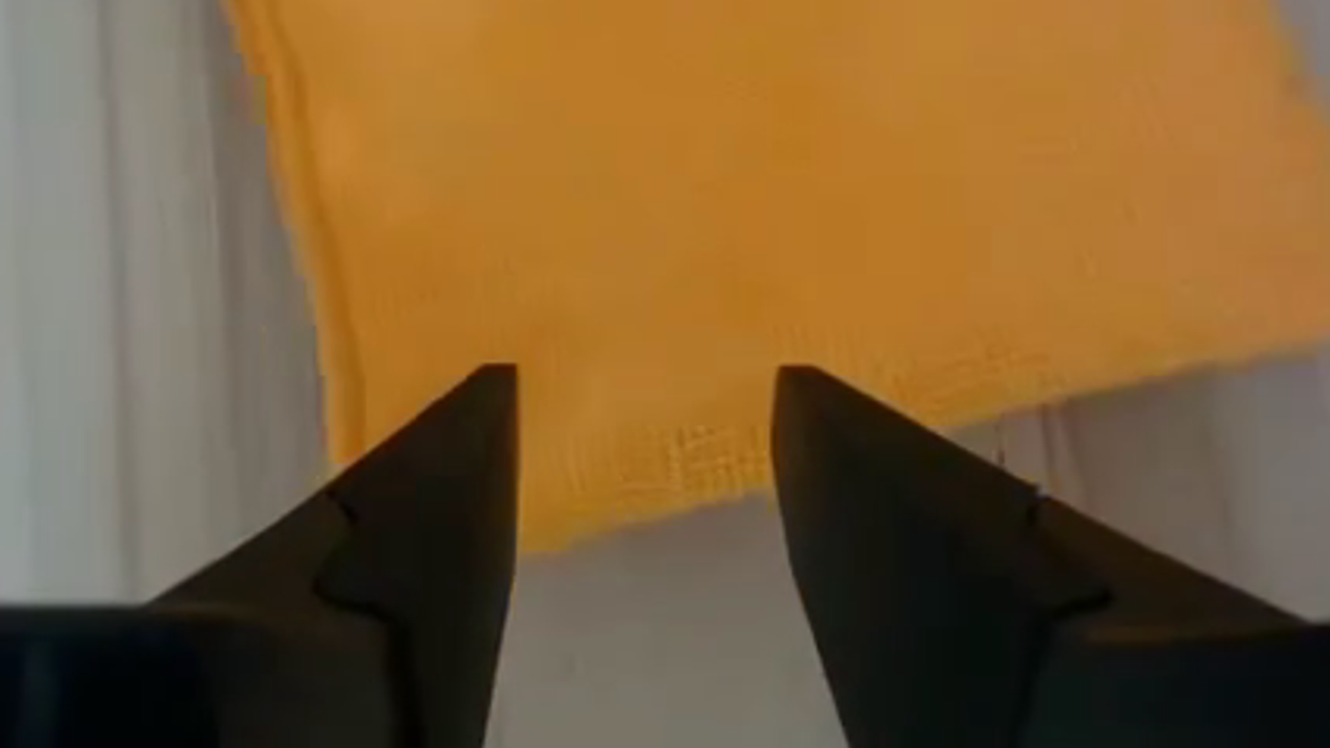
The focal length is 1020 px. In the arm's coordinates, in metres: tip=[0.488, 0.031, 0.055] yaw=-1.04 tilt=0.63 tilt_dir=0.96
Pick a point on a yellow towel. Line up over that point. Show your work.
Yellow towel: at (771, 61)
Where the gripper would land: (731, 435)
Error right in the image: about 0.009 m
Error up in the image: about 0.059 m
Image right, in the arm's axes = (cos(yaw), sin(yaw)) = (cos(-1.04), sin(-1.04)) = (0.506, -0.862)
Image up, in the arm's axes = (-sin(yaw), cos(yaw)) = (0.862, 0.506)
Move = error right * image right + error up * image up = 0.009 * (0.506, -0.862) + 0.059 * (0.862, 0.506) = (0.055, 0.022) m
New position = tip + move = (0.488, 0.031) + (0.055, 0.022) = (0.543, 0.053) m
Length of the move = sqrt(0.055^2 + 0.022^2) = 0.059 m
Lined up before moving (within 0.02 m)? 0.059 >= 0.02, so no
